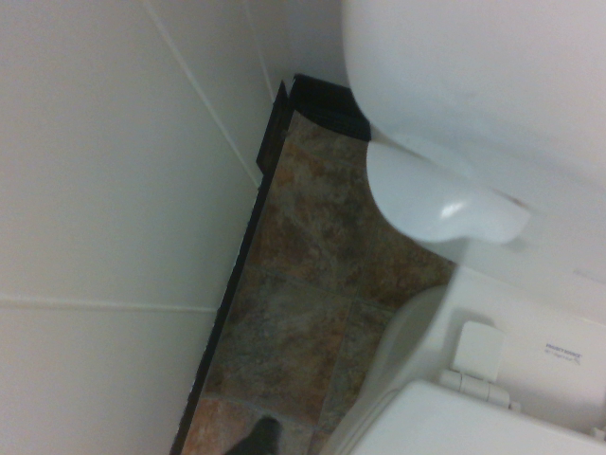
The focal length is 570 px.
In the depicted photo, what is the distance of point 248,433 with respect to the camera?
769mm

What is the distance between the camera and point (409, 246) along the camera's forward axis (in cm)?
79.7
